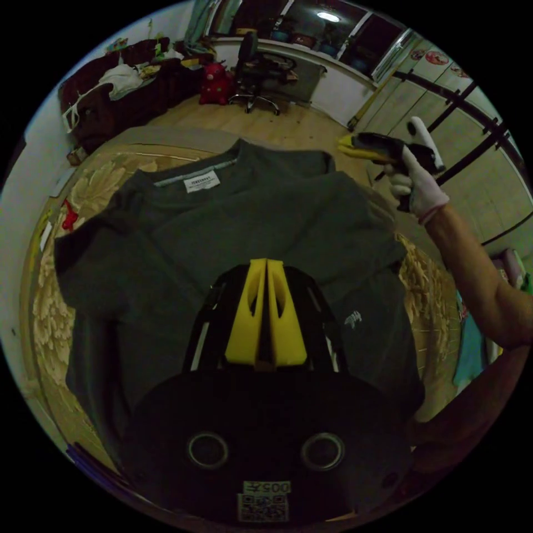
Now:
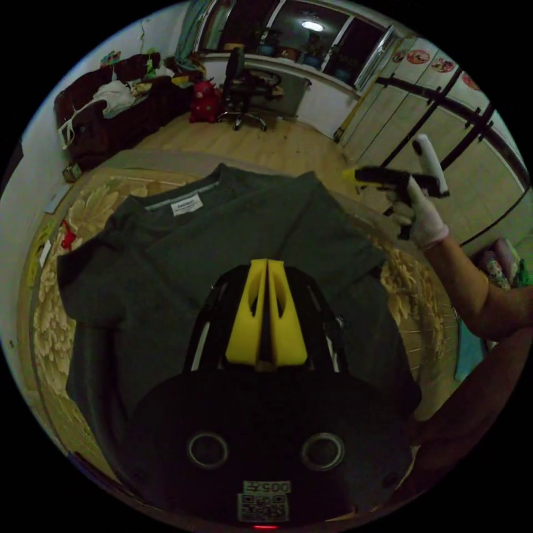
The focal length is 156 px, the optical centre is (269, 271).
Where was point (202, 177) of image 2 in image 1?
[219, 153]
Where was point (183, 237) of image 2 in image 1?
[197, 215]
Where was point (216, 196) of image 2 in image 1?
[234, 173]
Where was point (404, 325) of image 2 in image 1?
[416, 323]
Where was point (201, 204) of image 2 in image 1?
[218, 181]
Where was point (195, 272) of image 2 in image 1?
[210, 254]
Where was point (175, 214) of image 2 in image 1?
[188, 191]
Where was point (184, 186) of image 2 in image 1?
[198, 161]
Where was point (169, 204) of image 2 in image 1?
[182, 180]
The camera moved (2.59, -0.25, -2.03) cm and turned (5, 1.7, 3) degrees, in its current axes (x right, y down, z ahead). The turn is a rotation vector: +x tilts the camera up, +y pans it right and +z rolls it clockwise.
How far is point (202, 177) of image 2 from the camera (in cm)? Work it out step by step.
Same point in image 1: (219, 153)
Lens distortion: too large to triangulate
Depth by eye ≈ 29.1 cm
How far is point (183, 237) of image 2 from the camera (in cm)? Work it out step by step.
Same point in image 1: (197, 215)
Lens distortion: too large to triangulate
Depth by eye ≈ 23.3 cm
